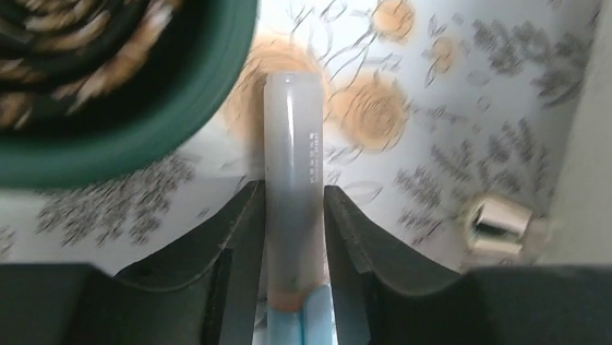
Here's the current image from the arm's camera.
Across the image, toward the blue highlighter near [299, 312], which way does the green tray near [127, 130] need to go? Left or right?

Right

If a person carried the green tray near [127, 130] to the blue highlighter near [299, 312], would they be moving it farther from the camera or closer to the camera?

Farther

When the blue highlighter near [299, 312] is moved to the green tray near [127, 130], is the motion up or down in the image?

Up

